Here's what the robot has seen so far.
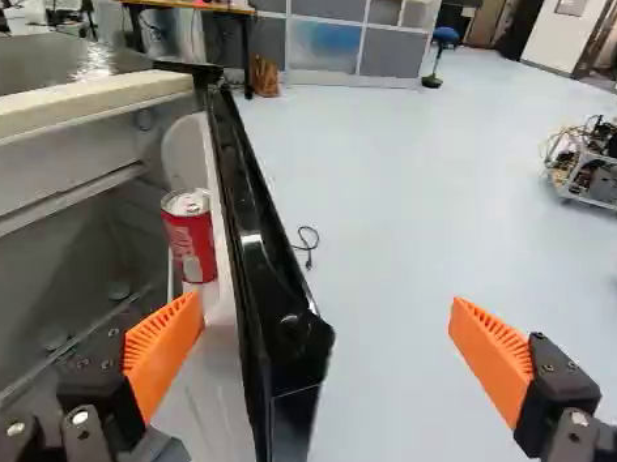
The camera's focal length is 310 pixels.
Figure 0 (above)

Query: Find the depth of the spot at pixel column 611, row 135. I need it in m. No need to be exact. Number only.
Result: 1.6
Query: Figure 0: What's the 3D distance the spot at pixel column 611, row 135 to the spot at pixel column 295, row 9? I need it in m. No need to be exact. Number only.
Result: 3.0
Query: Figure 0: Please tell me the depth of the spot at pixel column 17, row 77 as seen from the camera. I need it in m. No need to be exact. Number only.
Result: 0.4
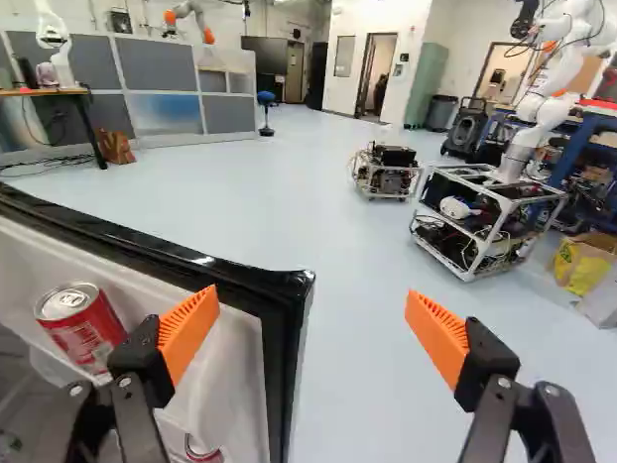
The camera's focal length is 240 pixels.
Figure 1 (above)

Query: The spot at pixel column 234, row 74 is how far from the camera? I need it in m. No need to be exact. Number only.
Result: 3.5
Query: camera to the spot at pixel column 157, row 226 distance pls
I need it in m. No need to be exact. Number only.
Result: 1.7
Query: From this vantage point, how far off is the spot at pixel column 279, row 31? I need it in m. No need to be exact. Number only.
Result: 7.9
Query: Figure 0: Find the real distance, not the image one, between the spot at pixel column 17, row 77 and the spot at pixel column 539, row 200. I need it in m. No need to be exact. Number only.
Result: 2.4
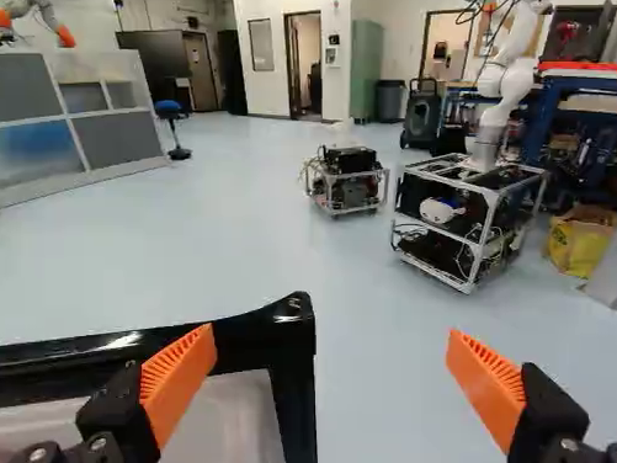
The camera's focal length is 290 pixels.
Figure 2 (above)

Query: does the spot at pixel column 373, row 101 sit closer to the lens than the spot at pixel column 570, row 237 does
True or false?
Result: False
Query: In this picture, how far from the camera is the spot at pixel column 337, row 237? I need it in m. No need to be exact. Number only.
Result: 2.1
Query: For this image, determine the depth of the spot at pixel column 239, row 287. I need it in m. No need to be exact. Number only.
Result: 1.6
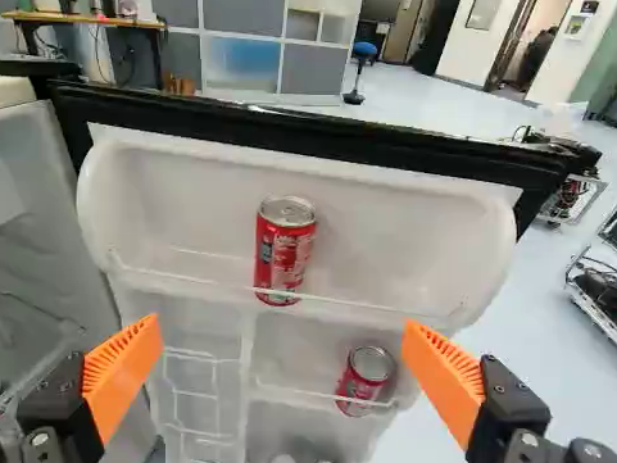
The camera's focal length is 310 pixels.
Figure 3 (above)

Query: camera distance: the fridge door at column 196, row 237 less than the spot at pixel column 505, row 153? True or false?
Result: False
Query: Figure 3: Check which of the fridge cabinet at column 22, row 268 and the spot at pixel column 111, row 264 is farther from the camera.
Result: fridge cabinet at column 22, row 268
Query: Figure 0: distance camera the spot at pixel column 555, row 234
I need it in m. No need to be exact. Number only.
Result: 1.6
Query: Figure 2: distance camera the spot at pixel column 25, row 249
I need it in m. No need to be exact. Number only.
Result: 2.1
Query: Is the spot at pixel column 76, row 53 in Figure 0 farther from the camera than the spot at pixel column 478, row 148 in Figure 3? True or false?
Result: True
